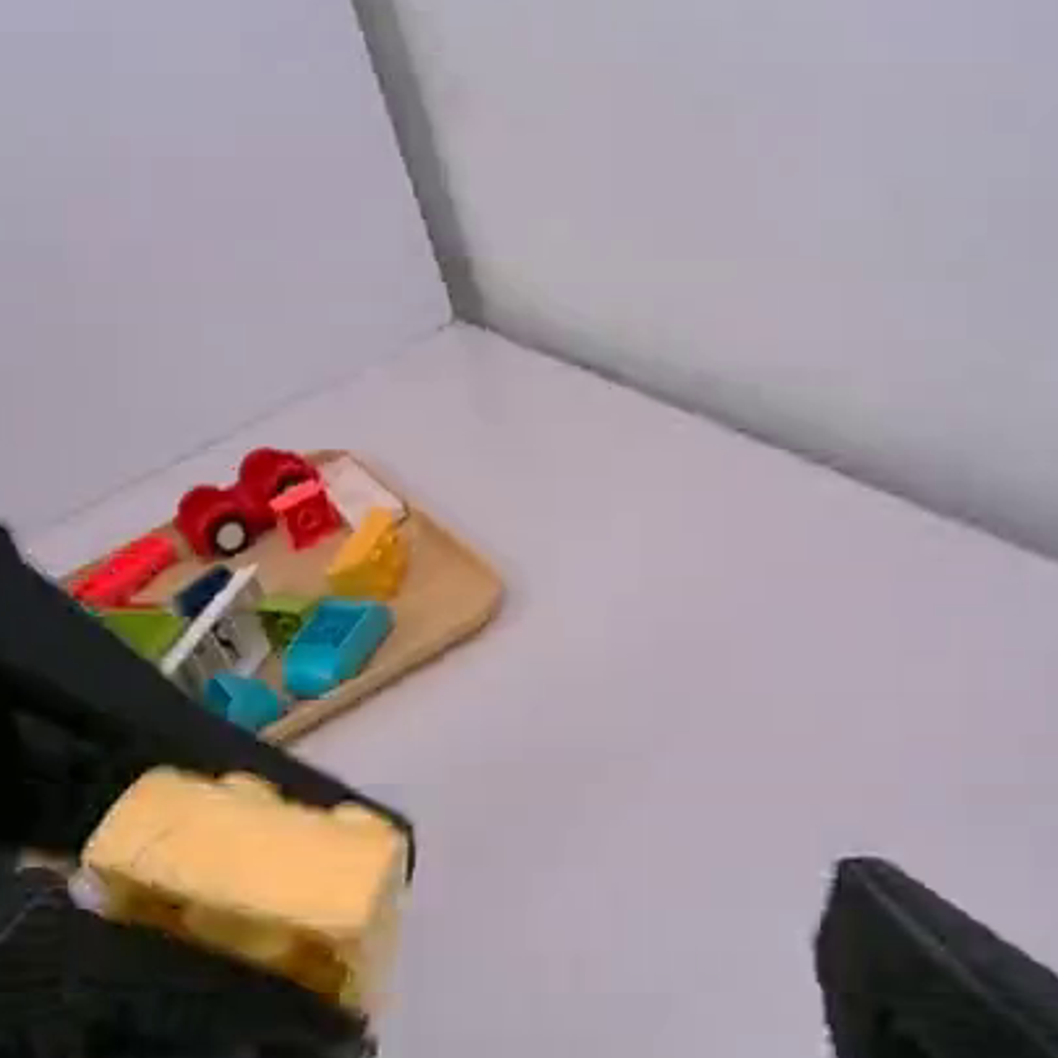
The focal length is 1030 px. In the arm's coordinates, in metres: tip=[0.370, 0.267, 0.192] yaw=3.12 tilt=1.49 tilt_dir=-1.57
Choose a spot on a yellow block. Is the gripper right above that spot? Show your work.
Yellow block: at (278, 884)
Where the gripper would land: below the picture
Gap right in the picture ≈ -0.023 m
Gap up in the picture ≈ 0.016 m
Picture right, in the arm's axes = (cos(yaw), sin(yaw)) = (cos(3.12), sin(3.12)) = (-1.000, 0.022)
Picture up, in the arm's axes = (-sin(yaw), cos(yaw)) = (-0.022, -1.000)
Move = gap right × picture right + gap up × picture up = -0.023 × (-1.000, 0.022) + 0.016 × (-0.022, -1.000) = (0.023, -0.017) m
Target = tip + move = (0.370, 0.267) + (0.023, -0.017) = (0.393, 0.250) m
Length of the move = √(0.023² + (-0.017)²) = 0.029 m
Lined up (within 0.02 m)? 0.029 ≥ 0.02, so no
